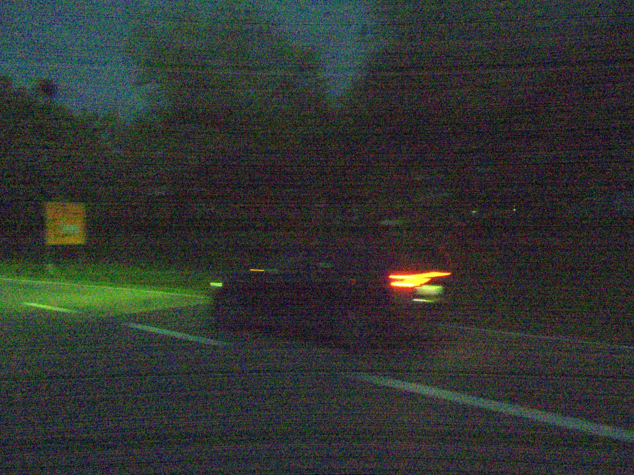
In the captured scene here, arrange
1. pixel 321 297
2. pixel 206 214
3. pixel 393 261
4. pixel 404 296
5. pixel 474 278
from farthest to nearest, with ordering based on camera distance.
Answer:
pixel 206 214, pixel 474 278, pixel 321 297, pixel 393 261, pixel 404 296

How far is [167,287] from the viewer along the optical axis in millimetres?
17598

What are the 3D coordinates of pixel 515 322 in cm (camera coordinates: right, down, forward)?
(439, 182, 831)

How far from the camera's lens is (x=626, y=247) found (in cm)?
1021

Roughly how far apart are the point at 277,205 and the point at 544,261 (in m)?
10.5

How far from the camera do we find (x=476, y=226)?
487 inches

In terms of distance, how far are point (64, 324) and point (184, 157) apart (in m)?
12.1

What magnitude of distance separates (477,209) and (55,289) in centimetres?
1711

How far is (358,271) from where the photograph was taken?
23.3 feet

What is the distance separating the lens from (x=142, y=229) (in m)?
27.8

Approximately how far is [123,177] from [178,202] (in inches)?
220

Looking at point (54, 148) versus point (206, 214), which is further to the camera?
point (54, 148)

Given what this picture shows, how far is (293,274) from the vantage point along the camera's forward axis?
6.80 meters

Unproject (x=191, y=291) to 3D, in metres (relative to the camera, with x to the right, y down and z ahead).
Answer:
(-4.88, 2.03, 15.43)

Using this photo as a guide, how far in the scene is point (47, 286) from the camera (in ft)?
58.5

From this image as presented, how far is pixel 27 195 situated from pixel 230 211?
27.9 m

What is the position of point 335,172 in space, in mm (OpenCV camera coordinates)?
(852, -2880, 18038)

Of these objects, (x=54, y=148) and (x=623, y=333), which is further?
(x=54, y=148)

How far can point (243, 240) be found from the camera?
61.9 ft

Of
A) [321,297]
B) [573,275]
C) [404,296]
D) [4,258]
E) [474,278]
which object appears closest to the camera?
[404,296]

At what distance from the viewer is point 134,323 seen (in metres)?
8.57

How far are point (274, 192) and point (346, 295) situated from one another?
40.7 feet

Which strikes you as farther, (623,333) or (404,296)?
(623,333)
